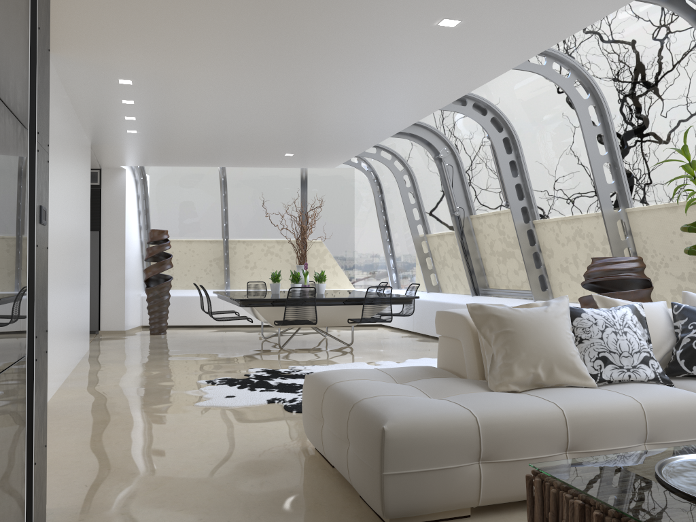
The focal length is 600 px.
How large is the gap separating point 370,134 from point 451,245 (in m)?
2.64

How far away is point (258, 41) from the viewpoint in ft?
15.5

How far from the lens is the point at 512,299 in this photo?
808cm

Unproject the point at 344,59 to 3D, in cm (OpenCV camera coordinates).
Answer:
(-3, -171, 512)

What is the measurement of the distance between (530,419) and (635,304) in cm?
135

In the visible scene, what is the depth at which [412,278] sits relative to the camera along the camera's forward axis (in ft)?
38.4

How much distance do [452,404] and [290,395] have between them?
2.73 meters

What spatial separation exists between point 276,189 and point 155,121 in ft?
15.2

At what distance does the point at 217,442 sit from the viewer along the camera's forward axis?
3893 millimetres

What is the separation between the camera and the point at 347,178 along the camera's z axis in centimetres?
1176

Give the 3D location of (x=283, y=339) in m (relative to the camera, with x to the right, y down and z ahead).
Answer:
(-1.05, 1.27, 9.72)

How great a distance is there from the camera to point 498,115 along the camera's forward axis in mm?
7423

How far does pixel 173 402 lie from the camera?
5.06 metres

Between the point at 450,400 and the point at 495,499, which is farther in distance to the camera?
the point at 450,400

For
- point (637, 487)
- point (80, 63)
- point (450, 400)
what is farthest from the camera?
point (80, 63)

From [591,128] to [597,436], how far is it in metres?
4.04

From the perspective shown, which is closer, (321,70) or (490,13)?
(490,13)

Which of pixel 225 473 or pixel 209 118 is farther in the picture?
pixel 209 118

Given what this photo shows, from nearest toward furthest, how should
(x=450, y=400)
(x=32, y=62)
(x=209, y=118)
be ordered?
(x=32, y=62) < (x=450, y=400) < (x=209, y=118)

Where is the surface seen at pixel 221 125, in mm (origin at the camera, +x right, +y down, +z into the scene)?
(-1564, -1673, 7436)

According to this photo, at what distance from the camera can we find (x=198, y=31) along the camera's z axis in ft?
14.8

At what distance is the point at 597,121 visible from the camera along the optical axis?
618cm

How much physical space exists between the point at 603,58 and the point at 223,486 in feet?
16.4
